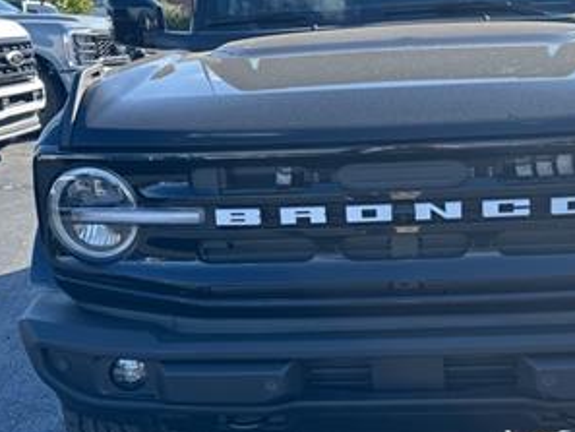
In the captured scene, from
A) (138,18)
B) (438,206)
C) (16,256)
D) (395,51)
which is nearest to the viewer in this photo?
(438,206)

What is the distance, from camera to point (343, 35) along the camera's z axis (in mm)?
3005

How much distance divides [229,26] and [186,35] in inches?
7.3

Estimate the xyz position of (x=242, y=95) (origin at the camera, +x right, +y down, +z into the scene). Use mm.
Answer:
(-113, -310, 2250)

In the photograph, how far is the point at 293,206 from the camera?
2059 millimetres

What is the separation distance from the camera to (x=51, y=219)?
2.22 meters

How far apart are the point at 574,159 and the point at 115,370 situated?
4.03 ft

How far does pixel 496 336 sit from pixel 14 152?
8.65 m

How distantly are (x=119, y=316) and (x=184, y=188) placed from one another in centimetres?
38

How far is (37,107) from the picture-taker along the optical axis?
8.94 m

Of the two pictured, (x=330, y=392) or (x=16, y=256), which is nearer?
(x=330, y=392)

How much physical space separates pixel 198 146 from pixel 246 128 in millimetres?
122

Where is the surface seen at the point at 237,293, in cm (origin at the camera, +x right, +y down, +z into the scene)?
(-12, 19, 210)

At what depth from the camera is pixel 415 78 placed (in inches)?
87.7

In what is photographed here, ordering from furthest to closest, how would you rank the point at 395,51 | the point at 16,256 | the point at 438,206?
the point at 16,256 → the point at 395,51 → the point at 438,206

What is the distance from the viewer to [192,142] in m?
2.10

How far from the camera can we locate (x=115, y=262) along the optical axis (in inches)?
86.4

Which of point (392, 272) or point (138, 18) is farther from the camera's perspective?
point (138, 18)

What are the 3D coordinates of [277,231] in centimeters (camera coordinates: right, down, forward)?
(-2, 4, 209)

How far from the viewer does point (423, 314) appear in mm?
2051

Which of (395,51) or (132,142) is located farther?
(395,51)

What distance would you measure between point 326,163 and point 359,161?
0.08m

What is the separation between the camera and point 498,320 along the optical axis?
2015 millimetres
